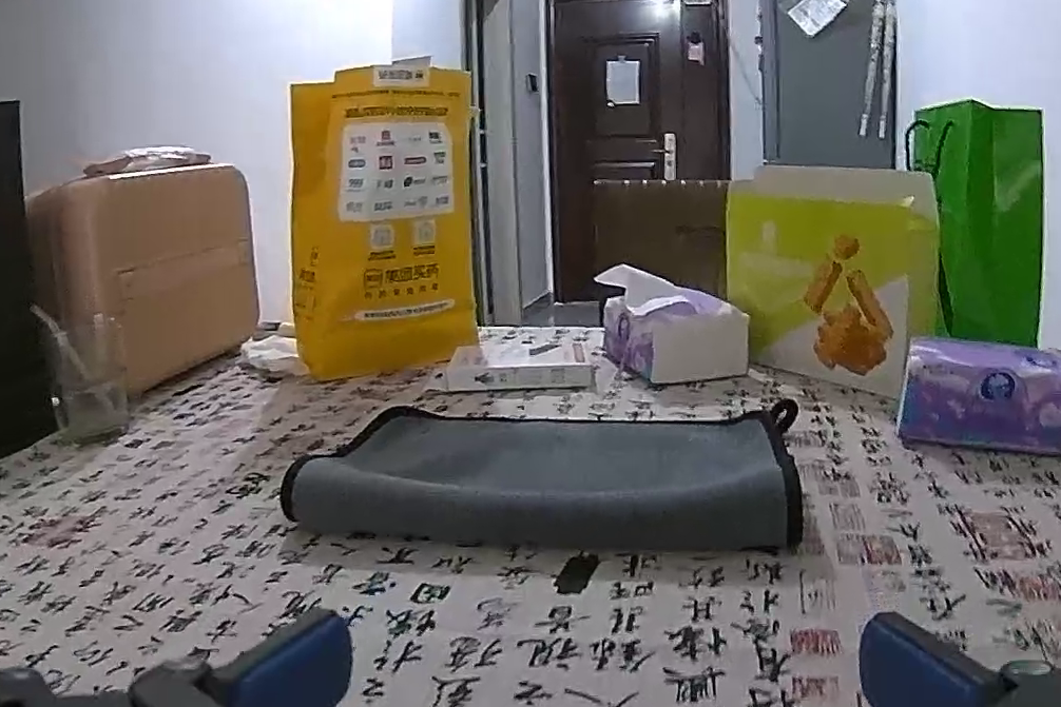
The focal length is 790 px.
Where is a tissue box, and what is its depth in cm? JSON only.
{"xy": [668, 332], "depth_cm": 68.0}
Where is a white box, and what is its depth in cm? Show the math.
Position in the image: (492, 365)
Opposite edges: (449, 364), (594, 361)
Span in pixels = √((594 − 449)² + (364 − 361)²) = 145 px
Physical span ≈ 13.0 cm
Distance = focal length × physical span / span in pixels = 790 × 13.0 / 145 = 70.8 cm
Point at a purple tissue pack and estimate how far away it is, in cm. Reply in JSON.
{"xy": [972, 393], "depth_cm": 51.1}
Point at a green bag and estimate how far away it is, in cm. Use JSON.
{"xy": [984, 156], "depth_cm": 61.5}
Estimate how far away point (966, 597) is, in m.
0.345
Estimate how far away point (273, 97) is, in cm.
280.6
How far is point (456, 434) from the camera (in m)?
0.543
